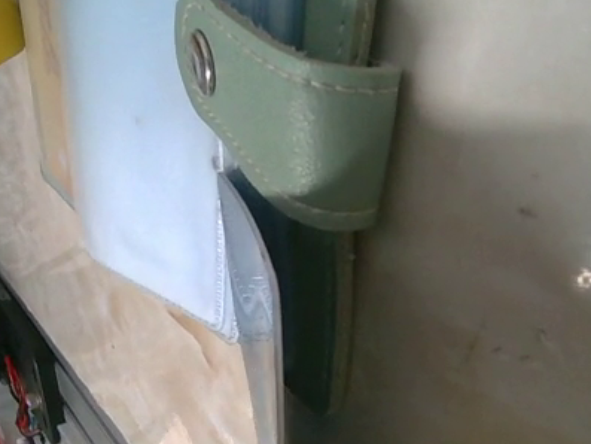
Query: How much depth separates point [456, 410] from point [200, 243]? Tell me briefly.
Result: It's 3.5 centimetres farther away.
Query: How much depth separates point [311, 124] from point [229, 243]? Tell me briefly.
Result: It's 3.0 centimetres farther away.
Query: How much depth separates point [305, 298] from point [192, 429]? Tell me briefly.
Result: It's 6.9 centimetres farther away.
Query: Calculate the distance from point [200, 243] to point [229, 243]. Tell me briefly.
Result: 1.6 centimetres or so.
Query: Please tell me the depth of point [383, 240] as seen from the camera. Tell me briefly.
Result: Its depth is about 8.8 centimetres.
